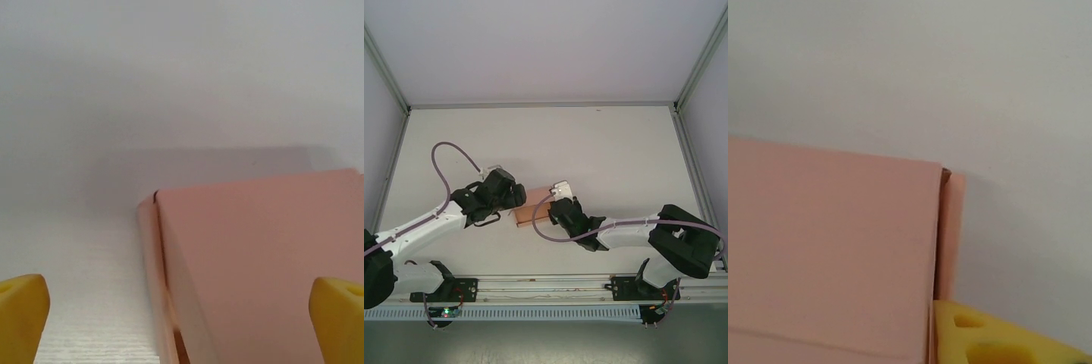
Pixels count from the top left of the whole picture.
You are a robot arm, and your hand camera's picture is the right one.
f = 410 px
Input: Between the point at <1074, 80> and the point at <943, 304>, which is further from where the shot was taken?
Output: the point at <1074, 80>
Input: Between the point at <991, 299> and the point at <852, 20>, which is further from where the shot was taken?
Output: the point at <852, 20>
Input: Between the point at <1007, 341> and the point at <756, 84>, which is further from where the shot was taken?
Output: the point at <756, 84>
